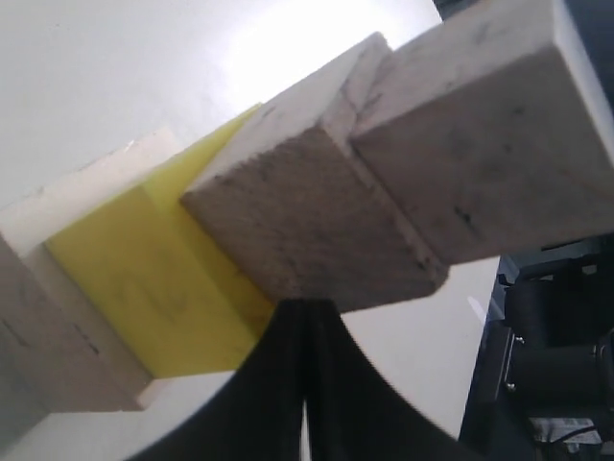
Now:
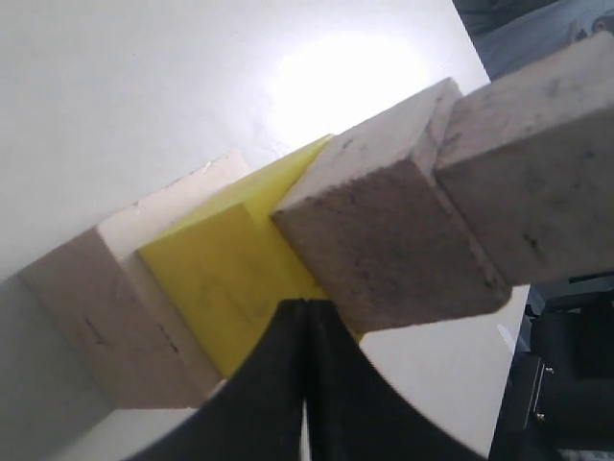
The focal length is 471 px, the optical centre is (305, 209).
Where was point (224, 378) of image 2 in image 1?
[157, 379]
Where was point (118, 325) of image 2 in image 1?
[34, 325]
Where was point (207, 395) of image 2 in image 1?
[138, 397]
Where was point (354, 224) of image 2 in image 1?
[269, 203]
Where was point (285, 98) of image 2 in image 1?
[237, 71]
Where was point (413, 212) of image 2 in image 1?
[331, 187]
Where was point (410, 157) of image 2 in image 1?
[319, 125]
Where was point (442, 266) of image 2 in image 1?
[369, 248]
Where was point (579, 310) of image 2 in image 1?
[552, 277]
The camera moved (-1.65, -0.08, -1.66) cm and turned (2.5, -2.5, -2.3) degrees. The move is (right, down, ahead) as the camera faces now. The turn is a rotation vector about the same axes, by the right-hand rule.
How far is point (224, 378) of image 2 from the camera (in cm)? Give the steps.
Same point in image 1: (157, 379)
Lens distortion: small
Without the rotation = (157, 379) rotated by (-2.5, 2.5, 2.3) degrees = (170, 394)
Shift in x = 170 - 224 = -54 px
Pixels from centre = 170 - 305 = -135 px
Depth = (focal length × move right - pixels from centre × move ahead) / shift = (471 × (-1.65) - (-135) × (-1.66)) / (-54) = (-777.15 - 224.1) / (-54) = -1001.25 / (-54) = 18.5 cm
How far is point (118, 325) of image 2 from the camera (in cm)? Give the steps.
Same point in image 1: (34, 325)
Lens distortion: small
Without the rotation = (34, 325) rotated by (-2.5, 2.5, 2.3) degrees = (53, 333)
Shift in x = 53 - 118 = -65 px
Pixels from centre = 53 - 305 = -252 px
Depth = (focal length × move right - pixels from centre × move ahead) / shift = (471 × (-1.65) - (-252) × (-1.66)) / (-65) = (-777.15 - 418.32) / (-65) = -1195.47 / (-65) = 18.4 cm
